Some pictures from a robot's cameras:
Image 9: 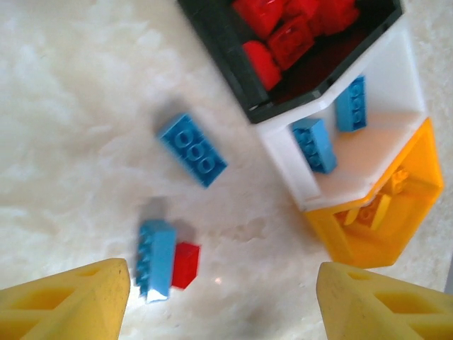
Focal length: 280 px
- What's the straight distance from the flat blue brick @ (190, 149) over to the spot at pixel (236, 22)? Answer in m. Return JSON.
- {"result_m": 0.131}
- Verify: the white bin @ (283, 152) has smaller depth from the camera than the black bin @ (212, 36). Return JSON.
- {"result": false}
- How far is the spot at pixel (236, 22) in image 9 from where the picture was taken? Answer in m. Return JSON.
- {"result_m": 0.262}
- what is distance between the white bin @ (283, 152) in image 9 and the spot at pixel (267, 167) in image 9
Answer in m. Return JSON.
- {"result_m": 0.046}
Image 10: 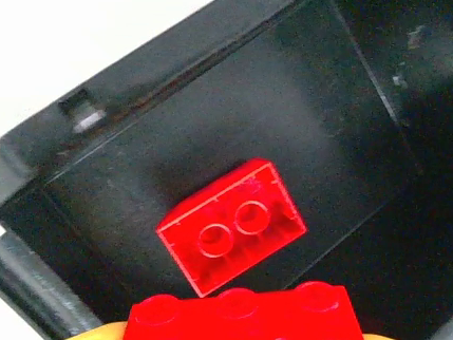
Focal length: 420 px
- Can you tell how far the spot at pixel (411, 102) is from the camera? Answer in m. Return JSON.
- {"result_m": 0.180}
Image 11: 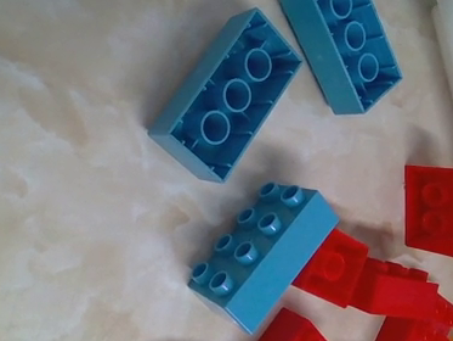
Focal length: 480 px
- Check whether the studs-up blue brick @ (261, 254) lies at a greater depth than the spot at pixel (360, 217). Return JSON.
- {"result": false}
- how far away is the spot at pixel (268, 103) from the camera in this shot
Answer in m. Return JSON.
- {"result_m": 0.199}
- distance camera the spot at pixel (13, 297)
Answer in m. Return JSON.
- {"result_m": 0.170}
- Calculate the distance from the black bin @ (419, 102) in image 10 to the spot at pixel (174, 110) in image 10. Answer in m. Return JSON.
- {"result_m": 0.103}
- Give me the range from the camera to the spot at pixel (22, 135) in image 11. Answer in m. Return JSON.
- {"result_m": 0.169}
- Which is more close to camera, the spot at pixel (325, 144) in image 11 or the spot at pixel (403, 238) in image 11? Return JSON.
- {"result": "spot at pixel (325, 144) in image 11"}
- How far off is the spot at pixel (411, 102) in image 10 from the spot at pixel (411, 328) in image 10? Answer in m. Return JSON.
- {"result_m": 0.098}
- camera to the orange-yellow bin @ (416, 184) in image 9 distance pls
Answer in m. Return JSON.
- {"result_m": 0.386}
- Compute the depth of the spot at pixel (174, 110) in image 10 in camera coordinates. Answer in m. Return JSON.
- {"result_m": 0.168}
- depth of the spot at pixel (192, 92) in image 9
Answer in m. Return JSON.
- {"result_m": 0.257}
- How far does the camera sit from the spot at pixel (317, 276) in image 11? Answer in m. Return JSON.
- {"result_m": 0.219}
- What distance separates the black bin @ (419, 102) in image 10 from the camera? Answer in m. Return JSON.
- {"result_m": 0.175}
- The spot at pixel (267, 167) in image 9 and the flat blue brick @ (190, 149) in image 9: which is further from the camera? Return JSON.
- {"result": "spot at pixel (267, 167) in image 9"}
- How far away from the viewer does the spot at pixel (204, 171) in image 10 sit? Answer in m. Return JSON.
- {"result_m": 0.173}
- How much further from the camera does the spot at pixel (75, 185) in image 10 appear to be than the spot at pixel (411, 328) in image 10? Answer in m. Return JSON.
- {"result_m": 0.032}
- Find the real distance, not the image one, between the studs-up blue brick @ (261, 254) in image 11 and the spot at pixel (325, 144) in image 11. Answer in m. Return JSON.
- {"result_m": 0.079}
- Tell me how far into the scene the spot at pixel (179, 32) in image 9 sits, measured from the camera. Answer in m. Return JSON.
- {"result_m": 0.241}
